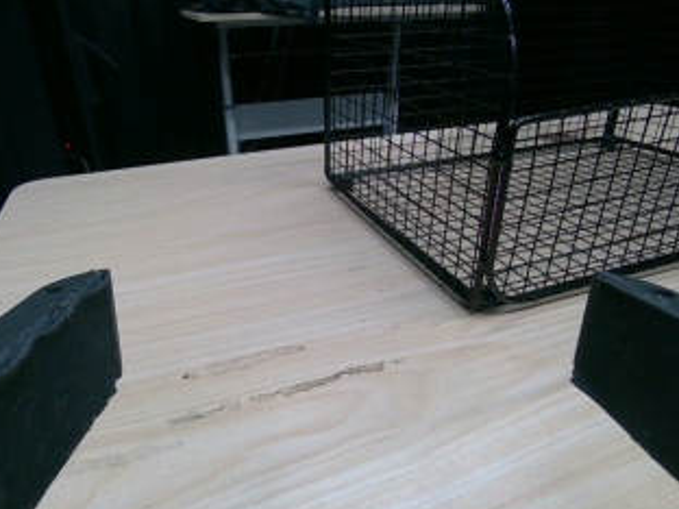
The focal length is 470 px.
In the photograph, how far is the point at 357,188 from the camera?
0.404m

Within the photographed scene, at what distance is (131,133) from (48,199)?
1773 millimetres

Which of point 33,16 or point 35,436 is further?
point 33,16

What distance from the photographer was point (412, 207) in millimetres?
364

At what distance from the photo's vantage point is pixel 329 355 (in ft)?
0.719

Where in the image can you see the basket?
(542,201)

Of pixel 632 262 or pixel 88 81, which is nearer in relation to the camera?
pixel 632 262

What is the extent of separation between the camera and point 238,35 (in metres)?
2.038

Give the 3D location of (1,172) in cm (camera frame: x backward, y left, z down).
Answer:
(-121.3, 92.0, -22.2)

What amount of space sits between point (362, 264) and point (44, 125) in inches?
51.20

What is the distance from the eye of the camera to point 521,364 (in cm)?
21.6

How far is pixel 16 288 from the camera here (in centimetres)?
26.6

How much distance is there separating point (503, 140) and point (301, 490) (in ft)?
0.507

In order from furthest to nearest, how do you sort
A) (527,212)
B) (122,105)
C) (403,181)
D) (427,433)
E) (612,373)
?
(122,105) → (403,181) → (527,212) → (427,433) → (612,373)

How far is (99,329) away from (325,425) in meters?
0.126

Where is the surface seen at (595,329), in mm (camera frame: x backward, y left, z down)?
(-82, -43, 13)

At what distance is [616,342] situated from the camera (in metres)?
0.078

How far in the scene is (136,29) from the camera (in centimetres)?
181.7
